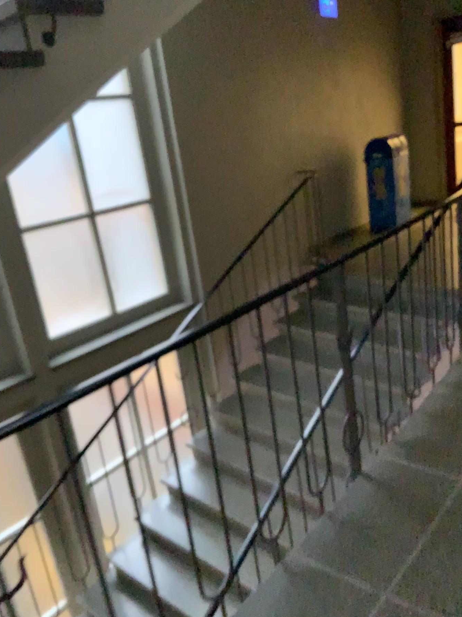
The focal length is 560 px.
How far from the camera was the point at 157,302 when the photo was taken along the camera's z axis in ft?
16.3

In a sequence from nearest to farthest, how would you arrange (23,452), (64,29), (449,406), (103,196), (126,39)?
1. (64,29)
2. (126,39)
3. (449,406)
4. (23,452)
5. (103,196)

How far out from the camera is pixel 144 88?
14.9 ft

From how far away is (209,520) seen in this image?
408 cm

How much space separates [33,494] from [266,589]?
9.67ft

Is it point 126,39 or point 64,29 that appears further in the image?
point 126,39

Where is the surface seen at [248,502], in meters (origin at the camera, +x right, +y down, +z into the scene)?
(0.12, 1.40, 4.04)

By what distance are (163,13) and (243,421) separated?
2.18 meters

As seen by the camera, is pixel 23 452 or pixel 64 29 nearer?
pixel 64 29

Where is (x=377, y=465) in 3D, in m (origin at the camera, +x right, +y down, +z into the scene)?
(0.62, 0.67, 2.36)

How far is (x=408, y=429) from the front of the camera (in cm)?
263

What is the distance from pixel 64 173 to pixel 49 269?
0.73 meters

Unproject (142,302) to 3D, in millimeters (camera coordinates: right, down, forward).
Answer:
(-775, -48, 4872)

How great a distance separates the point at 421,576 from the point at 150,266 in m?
3.67

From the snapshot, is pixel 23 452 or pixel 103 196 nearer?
pixel 23 452

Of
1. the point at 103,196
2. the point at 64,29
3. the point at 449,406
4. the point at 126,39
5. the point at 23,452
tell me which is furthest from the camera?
the point at 103,196

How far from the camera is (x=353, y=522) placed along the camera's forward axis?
6.69 feet

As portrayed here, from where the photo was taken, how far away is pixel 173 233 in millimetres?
4924

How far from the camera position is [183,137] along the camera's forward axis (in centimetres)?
489

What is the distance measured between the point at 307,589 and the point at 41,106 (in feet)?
6.05

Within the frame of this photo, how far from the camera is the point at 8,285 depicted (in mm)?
3817

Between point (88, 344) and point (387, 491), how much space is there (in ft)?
9.29

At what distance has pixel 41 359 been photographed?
13.2ft
